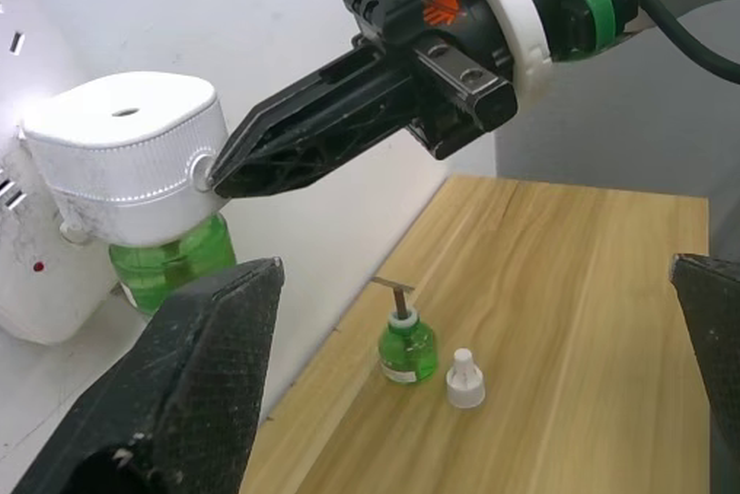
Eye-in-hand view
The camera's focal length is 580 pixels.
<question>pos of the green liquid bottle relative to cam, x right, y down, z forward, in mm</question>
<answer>(-87, 12, 193)</answer>
